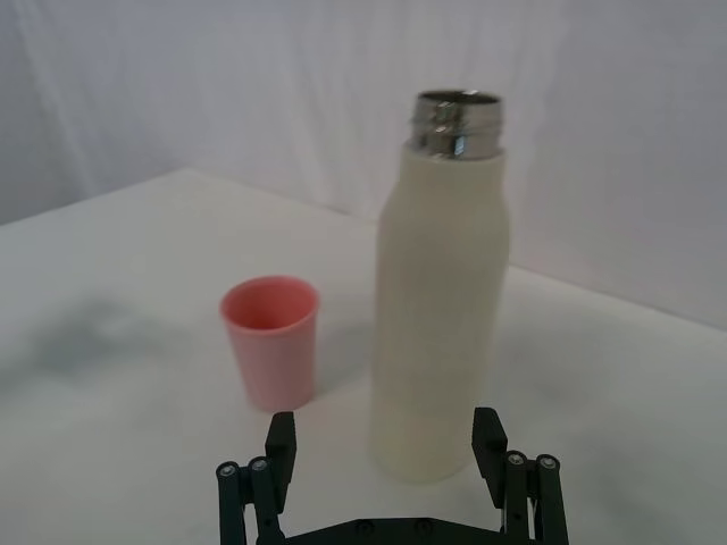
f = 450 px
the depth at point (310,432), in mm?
315 mm
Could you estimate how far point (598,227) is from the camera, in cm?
44.7 cm
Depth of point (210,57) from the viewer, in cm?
63.1 cm
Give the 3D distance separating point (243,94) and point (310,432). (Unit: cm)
50.6 cm
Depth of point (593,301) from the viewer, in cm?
46.4 cm
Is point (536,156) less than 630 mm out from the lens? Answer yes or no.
yes
